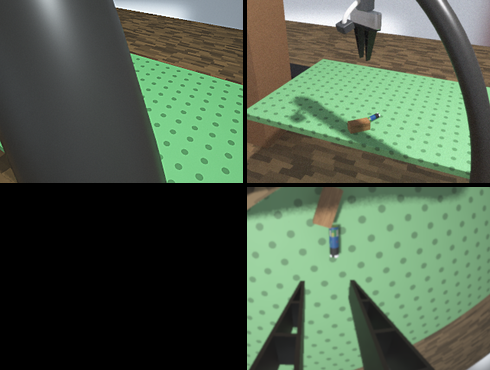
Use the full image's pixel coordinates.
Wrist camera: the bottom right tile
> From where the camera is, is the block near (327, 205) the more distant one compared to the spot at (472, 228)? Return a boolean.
False
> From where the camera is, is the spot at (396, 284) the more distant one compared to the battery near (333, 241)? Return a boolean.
True
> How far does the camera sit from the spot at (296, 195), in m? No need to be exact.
It's 0.34 metres away.
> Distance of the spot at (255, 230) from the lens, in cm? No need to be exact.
The camera is 35 centimetres from the spot at (255, 230).
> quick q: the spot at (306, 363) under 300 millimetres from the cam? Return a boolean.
False
